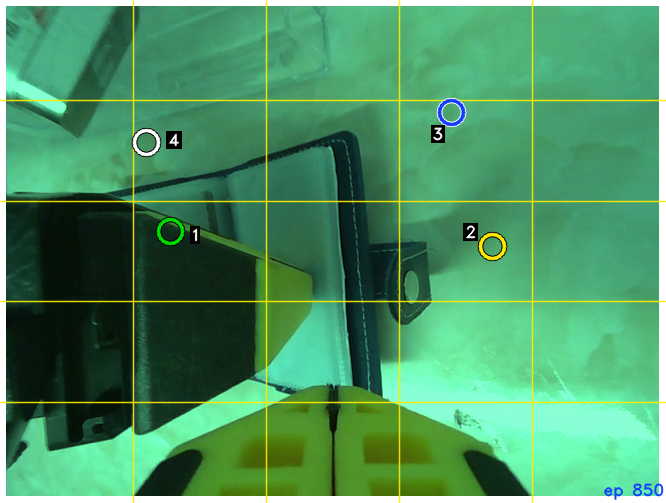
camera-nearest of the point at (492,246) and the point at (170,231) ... point at (170,231)
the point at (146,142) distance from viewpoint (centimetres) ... 21.7
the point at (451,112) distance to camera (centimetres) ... 14.8
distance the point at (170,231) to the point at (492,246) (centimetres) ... 10.9
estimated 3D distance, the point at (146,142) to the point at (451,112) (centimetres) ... 16.1
